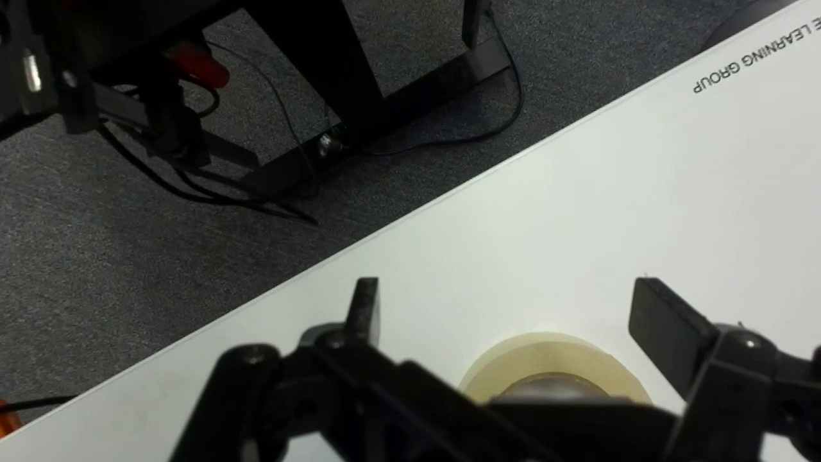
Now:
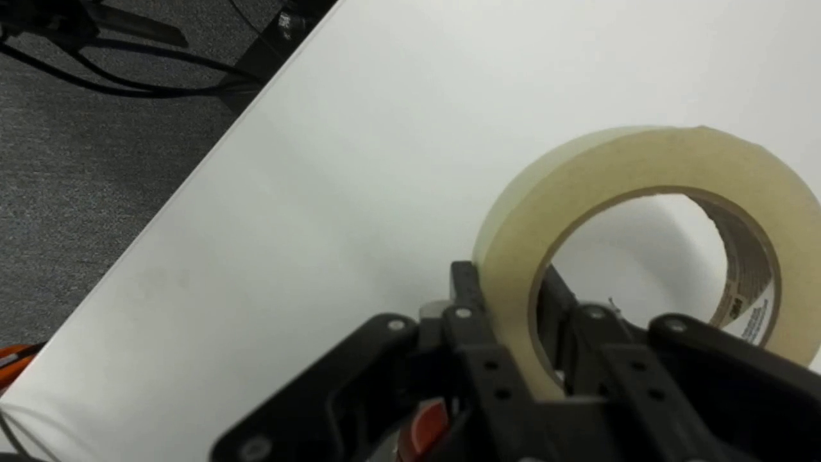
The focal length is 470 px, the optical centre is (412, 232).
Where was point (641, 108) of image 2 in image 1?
[634, 359]
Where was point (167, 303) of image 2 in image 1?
[178, 411]
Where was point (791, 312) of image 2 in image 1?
out of view
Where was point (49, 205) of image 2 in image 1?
[36, 233]
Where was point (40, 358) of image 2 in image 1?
[28, 429]
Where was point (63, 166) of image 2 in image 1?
[66, 201]
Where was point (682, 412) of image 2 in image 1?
on the gripper
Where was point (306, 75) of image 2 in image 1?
[375, 255]
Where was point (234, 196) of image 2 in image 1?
[278, 332]
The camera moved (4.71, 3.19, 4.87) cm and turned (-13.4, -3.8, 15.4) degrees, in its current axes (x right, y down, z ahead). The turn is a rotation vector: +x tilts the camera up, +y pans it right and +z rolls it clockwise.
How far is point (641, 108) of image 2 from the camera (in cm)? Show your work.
In image 1: (634, 359)
Lens distortion: small
Without the rotation = (634, 359) rotated by (13.4, 3.8, -15.4) degrees = (680, 182)
Disparity in y = 182 - 108 = 74 px
Pixels from centre = 182 - 232 = -50 px
Depth = (focal length * move down - pixels from centre * move ahead) / disparity = (470 * 3.19 - (-50) * 4.87) / 74 = (1499.3 - (-243.5)) / 74 = 1742.8 / 74 = 23.6 cm
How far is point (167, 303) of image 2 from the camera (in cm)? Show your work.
In image 1: (178, 411)
Lens distortion: small
Without the rotation = (178, 411) rotated by (13.4, 3.8, -15.4) degrees = (266, 337)
Disparity in x = 266 - 167 = 99 px
Pixels from centre = 266 - 412 = -146 px
Depth = (focal length * move right - pixels from centre * move ahead) / disparity = (470 * 4.71 - (-146) * 4.87) / 99 = (2213.7 - (-711.02)) / 99 = 2924.72 / 99 = 29.5 cm
